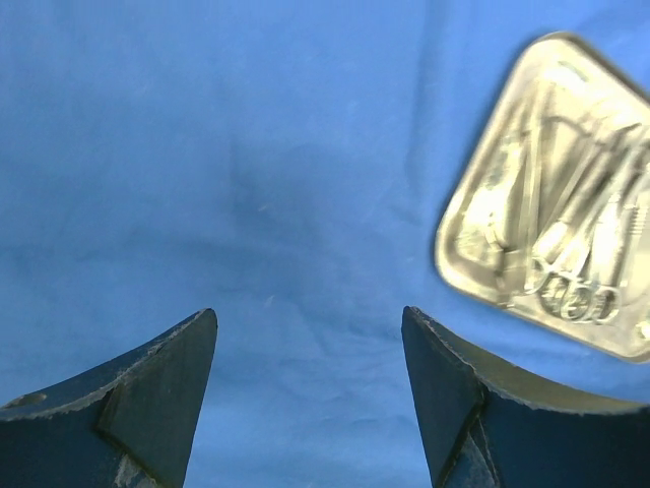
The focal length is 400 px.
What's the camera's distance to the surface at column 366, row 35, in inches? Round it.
8
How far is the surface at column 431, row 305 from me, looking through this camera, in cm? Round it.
25
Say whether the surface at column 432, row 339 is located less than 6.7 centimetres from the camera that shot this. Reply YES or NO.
NO
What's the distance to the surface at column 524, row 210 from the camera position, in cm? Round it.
26
